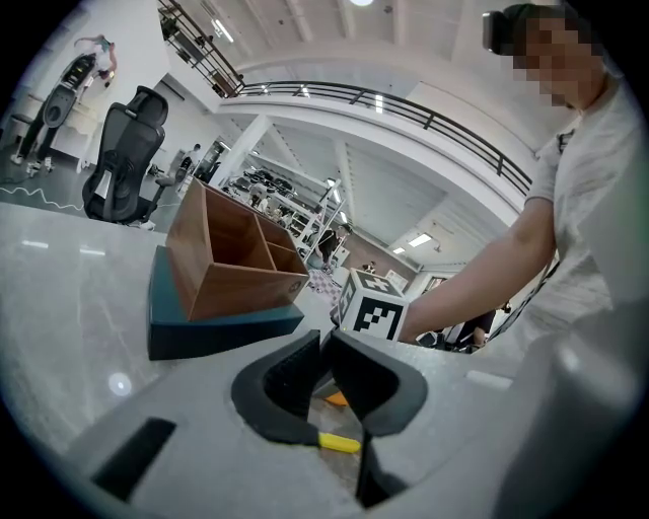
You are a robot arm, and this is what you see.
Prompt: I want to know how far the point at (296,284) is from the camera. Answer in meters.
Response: 0.258

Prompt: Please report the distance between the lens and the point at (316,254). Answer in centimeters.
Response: 281.2

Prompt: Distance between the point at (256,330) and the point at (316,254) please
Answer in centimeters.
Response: 261.9

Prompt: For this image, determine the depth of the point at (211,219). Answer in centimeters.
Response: 18.1

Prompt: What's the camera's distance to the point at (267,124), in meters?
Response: 2.351

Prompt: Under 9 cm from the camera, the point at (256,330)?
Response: No

